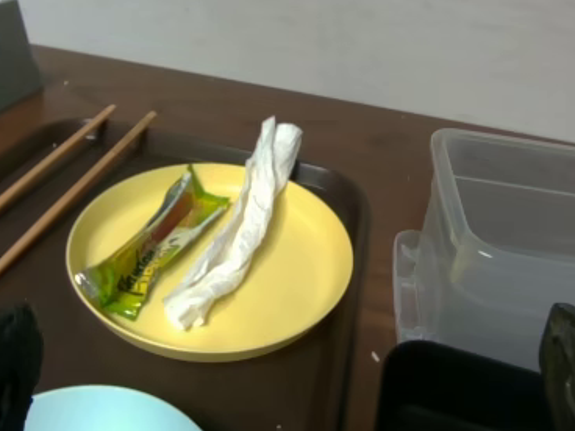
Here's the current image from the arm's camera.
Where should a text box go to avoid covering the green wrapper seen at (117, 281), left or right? Right.
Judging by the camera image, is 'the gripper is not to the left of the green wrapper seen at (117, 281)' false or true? True.
